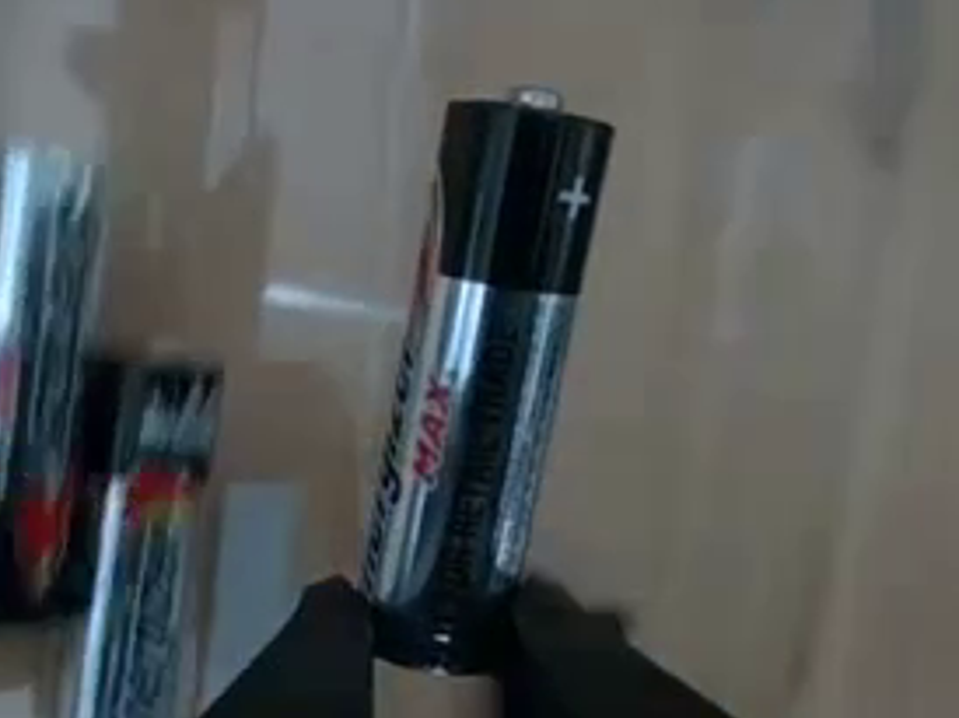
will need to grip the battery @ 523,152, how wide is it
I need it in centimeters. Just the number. 1.4
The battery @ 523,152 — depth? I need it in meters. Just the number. 0.092
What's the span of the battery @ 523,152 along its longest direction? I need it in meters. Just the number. 0.049
